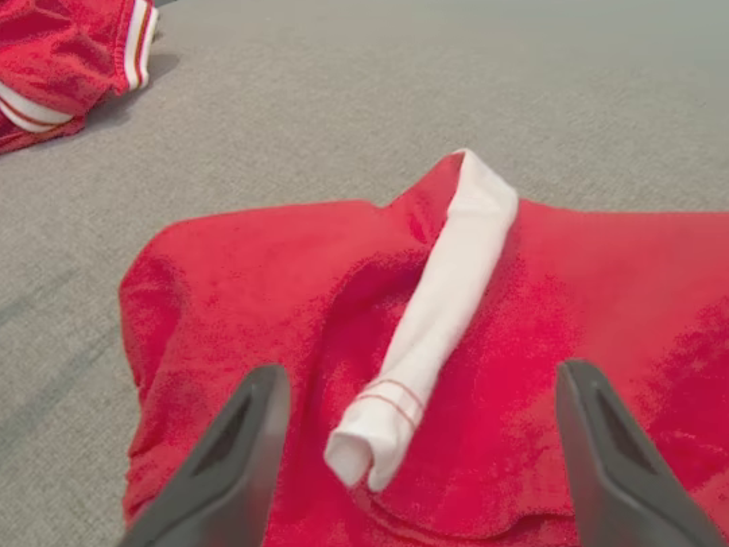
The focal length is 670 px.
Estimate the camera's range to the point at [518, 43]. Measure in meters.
0.413 m.
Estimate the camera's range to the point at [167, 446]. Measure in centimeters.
17.1 cm.
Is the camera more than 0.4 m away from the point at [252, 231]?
No.
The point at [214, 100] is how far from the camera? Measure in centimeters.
39.9 cm.
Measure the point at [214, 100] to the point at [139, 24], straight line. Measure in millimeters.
76 mm.
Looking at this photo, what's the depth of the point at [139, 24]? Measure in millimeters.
425 mm.
